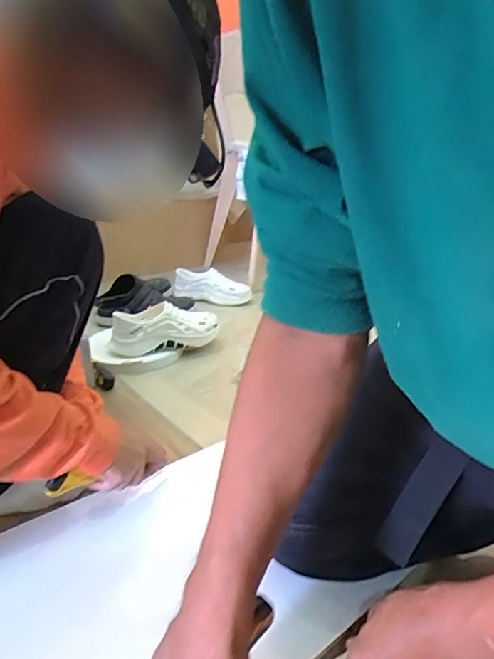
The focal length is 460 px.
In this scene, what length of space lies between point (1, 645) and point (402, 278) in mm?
577

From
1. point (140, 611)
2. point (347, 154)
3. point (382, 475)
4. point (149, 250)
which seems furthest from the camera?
point (149, 250)

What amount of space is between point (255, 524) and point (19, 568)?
1.237ft

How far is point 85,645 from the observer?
1.793 ft

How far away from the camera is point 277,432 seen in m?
0.314

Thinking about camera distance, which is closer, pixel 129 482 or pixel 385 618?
pixel 385 618

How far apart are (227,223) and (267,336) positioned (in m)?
1.615

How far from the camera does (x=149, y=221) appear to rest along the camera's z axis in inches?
61.46

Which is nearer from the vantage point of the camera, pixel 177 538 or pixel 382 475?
pixel 382 475

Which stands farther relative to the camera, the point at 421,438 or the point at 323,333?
the point at 421,438

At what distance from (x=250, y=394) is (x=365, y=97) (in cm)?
19.5

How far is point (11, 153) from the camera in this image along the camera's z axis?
0.454 metres

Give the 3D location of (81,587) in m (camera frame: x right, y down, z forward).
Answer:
(-0.199, 0.311, 0.559)

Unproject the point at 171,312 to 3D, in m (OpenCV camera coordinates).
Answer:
(-0.175, -0.039, 1.072)

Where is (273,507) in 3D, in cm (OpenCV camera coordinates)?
(1.8, 12.0, 31.1)

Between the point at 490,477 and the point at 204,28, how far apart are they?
56.0 centimetres

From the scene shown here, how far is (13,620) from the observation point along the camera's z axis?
0.515m

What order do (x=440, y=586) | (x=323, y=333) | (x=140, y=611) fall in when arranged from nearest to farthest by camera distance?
(x=323, y=333) < (x=440, y=586) < (x=140, y=611)

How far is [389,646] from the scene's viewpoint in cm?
38.0

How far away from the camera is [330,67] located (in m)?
0.215

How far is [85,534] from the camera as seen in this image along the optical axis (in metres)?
0.576

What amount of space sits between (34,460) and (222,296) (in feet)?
3.244

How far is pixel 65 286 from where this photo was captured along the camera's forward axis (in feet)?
1.631
